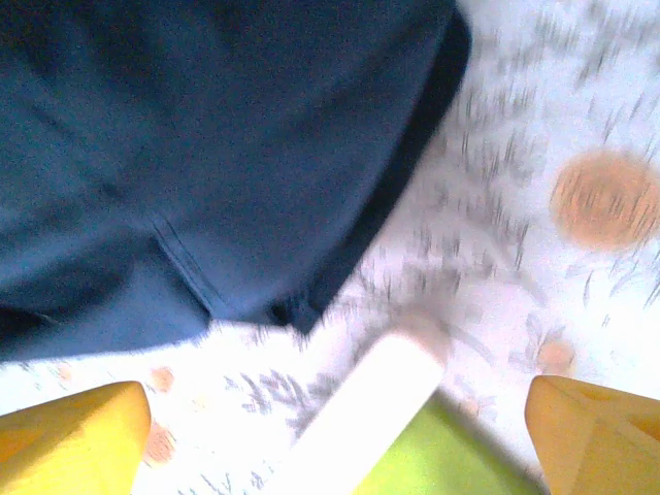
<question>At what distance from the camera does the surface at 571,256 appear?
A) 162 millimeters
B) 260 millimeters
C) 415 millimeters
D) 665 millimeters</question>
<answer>A</answer>
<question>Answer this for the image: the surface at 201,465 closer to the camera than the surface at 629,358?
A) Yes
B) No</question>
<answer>B</answer>
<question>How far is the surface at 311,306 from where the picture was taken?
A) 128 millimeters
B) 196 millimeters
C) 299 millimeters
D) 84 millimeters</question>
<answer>B</answer>
